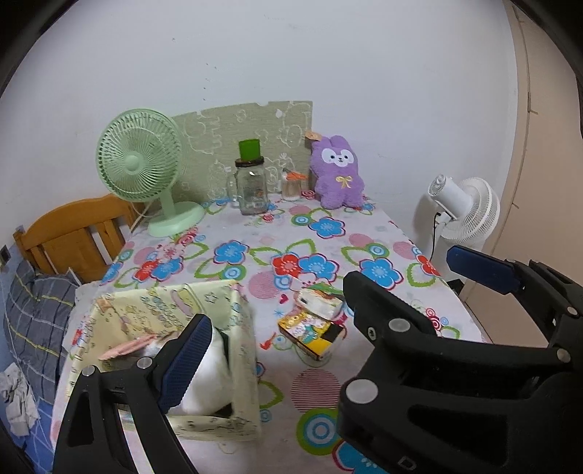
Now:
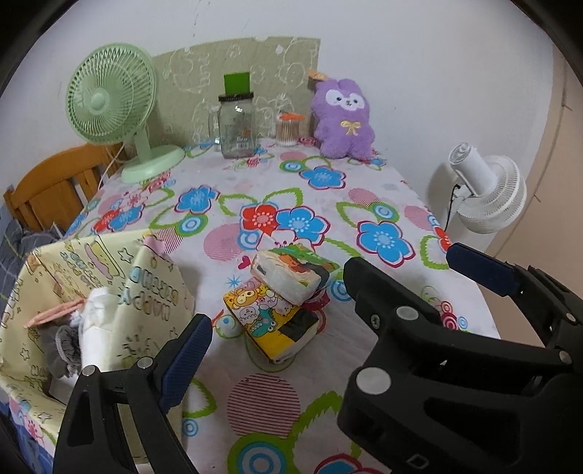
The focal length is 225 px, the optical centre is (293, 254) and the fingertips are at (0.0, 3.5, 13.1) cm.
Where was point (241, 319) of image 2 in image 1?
[294, 334]
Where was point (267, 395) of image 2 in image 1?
[317, 382]
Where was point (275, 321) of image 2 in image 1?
[316, 332]
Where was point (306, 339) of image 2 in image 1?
[337, 342]
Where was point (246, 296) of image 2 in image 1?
[293, 319]
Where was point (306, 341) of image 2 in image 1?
[337, 344]
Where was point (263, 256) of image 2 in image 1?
[305, 292]
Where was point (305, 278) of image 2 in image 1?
[334, 302]
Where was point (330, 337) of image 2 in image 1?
[352, 341]
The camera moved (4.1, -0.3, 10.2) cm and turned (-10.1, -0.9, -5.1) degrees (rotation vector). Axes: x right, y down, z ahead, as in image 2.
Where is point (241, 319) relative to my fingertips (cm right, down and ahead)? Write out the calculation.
Match in image 1: (294, 334)
Lens distortion: small
Corrected for the turn = (294, 334) rotated by (10.1, 0.9, 5.1) degrees = (292, 292)
Shift in x = 292 - 241 = 51 px
Pixels from centre = 292 - 293 = -1 px
Depth = (focal length * move right - pixels from centre * move ahead) / shift = (225 * 4.1 - (-1) * 10.2) / 51 = (922.5 - (-10.2)) / 51 = 932.7 / 51 = 18.3 cm
Right of the camera ~ -4.5 cm
Down from the camera ~ 5.5 cm
From the fingertips = (right, down, depth) - fingertips = (-4.5, 5.5, 18.3) - (0.0, 3.5, 13.1) = (-4.5, 2.0, 5.2) cm
Between the fingers? no
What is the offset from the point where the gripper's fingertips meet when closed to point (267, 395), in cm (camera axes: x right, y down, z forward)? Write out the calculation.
Match in image 1: (317, 382)
Lens distortion: noticeable, but triangulation still works here
Corrected for the turn = (317, 382) rotated by (10.1, 0.9, 5.1) degrees = (310, 336)
Shift in y = 336 - 395 = -59 px
Pixels from centre = 336 - 254 = 82 px
Depth = (focal length * move down - pixels from centre * move ahead) / shift = (225 * (-0.3) - 82 * 10.2) / (-59) = (-67.5 - 836.4) / (-59) = -903.9 / (-59) = 15.3 cm
Right of the camera ~ -2.1 cm
Down from the camera ~ 11.2 cm
From the fingertips = (right, down, depth) - fingertips = (-2.1, 11.2, 15.3) - (0.0, 3.5, 13.1) = (-2.1, 7.7, 2.2) cm
Between the fingers? no
